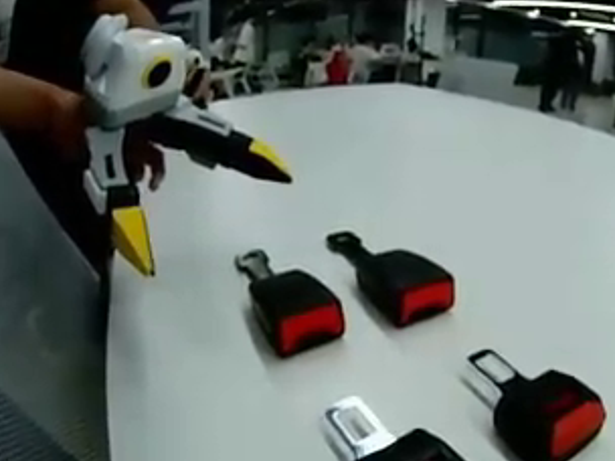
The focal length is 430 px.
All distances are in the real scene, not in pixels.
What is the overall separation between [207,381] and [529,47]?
6.403 meters

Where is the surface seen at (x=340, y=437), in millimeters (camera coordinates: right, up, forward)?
(14, -109, 210)

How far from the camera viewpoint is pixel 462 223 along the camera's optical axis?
0.454 metres

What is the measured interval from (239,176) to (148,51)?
1.199ft

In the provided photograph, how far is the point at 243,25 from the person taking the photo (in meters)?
6.140

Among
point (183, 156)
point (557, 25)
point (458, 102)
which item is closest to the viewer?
point (183, 156)

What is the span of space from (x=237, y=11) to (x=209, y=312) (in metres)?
6.805

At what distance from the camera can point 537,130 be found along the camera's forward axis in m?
0.985

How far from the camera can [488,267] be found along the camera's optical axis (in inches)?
14.26

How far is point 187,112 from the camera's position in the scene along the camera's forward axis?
357 mm

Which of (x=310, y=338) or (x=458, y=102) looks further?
(x=458, y=102)

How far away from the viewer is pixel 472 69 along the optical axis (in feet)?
5.336

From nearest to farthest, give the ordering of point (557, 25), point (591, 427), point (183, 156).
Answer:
point (591, 427)
point (183, 156)
point (557, 25)

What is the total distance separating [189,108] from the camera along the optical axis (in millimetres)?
363

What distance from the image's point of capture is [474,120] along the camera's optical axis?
105.5cm

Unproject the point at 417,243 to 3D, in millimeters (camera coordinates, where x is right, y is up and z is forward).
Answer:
(108, -12, 413)

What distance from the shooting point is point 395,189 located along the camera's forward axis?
0.560 metres

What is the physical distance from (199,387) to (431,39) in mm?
6638

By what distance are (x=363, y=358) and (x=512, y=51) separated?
636.6 centimetres

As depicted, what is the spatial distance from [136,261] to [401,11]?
6.906 m

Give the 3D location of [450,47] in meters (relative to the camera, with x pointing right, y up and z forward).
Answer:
(1.943, 2.819, 5.810)

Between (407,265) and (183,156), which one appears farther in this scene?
(183,156)

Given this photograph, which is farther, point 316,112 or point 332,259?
point 316,112
